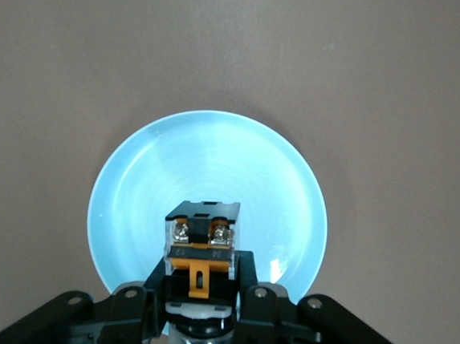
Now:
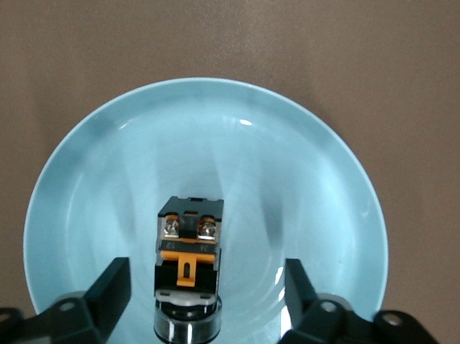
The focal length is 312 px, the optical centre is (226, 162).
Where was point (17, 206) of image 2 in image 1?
[75, 205]
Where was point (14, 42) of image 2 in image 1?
[68, 92]
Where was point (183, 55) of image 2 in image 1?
[184, 94]
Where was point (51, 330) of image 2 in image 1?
on the gripper
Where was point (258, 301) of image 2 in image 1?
hidden
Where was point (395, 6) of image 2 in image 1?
[321, 54]
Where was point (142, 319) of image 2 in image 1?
hidden
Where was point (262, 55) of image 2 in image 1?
[237, 91]
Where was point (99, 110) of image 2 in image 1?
[133, 135]
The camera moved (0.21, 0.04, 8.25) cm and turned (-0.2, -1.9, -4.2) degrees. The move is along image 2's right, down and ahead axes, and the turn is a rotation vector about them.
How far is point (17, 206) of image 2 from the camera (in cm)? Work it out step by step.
Same point in image 1: (75, 205)
Lens distortion: small
Without the rotation = (75, 205) rotated by (0.2, 1.9, 4.2) degrees = (85, 193)
Shift in x = 85 - 17 = 68 px
Pixels from centre = 85 - 226 = -141 px
Depth = (focal length * move right - pixels from centre * move ahead) / shift = (312 * 0.21 - (-141) * 8.25) / 68 = (65.52 - (-1163.25)) / 68 = 1228.77 / 68 = 18.1 cm
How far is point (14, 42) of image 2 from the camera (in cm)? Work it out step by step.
Same point in image 1: (68, 92)
Lens distortion: small
Without the rotation = (68, 92) rotated by (0.2, 1.9, 4.2) degrees = (86, 81)
Shift in x = 86 - 14 = 72 px
Pixels from centre = 86 - 226 = -140 px
Depth = (focal length * move right - pixels from centre * move ahead) / shift = (312 * 0.21 - (-140) * 8.25) / 72 = (65.52 - (-1155)) / 72 = 1220.52 / 72 = 17.0 cm
